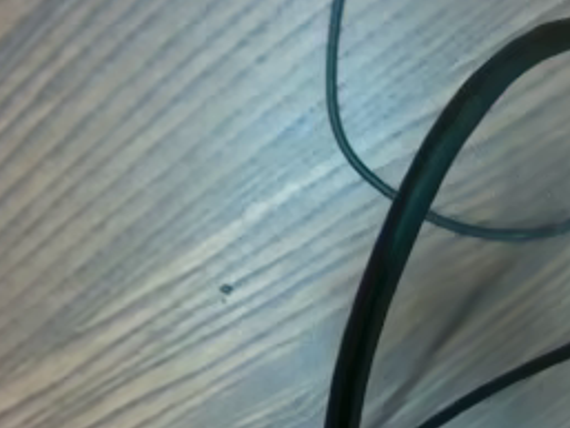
- Is the separation between the surface at <242, 276> and the camera under 10 centimeters? Return a boolean.
- false
- Let me know whether the surface at <94, 120> is farther from the camera than 10 centimeters. Return a boolean.
- true
- please estimate depth for the surface at <76, 116>
Reply in plain English.
- The z-distance from the camera to the surface at <76, 116> is 29.4 centimeters.
- Depth reading at the surface at <169, 165>? Reply in plain English.
- The surface at <169, 165> lies at roughly 28.9 centimeters from the camera.
- camera to the surface at <258, 67> distance pls
Reply in plain English.
- In this image, the depth of the surface at <258, 67> is roughly 28.3 centimeters.
- Estimate how far from the lens the surface at <300, 409> is. Reply in plain English.
- Measured from the camera, the surface at <300, 409> is 28.2 centimeters away.
